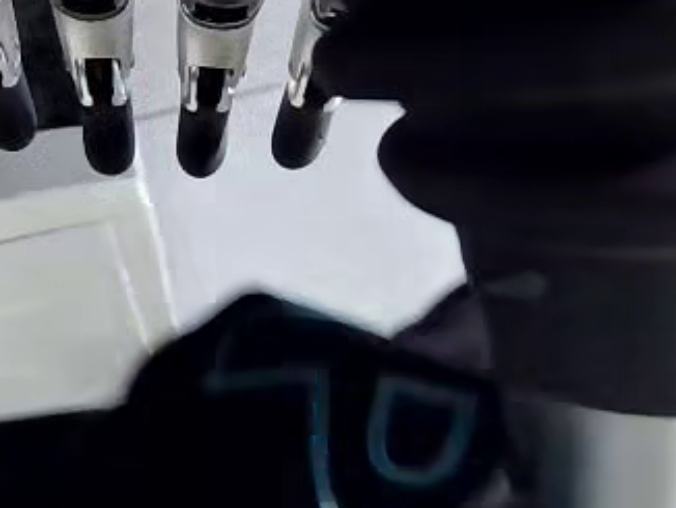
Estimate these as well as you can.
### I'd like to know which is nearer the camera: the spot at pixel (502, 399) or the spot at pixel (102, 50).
The spot at pixel (502, 399) is the nearer one.

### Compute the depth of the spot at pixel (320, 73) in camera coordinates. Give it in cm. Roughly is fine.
7cm.

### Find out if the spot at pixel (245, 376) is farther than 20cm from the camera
no

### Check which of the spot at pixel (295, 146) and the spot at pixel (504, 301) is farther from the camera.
Looks like the spot at pixel (295, 146).

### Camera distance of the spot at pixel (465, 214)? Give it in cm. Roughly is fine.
7cm or so.

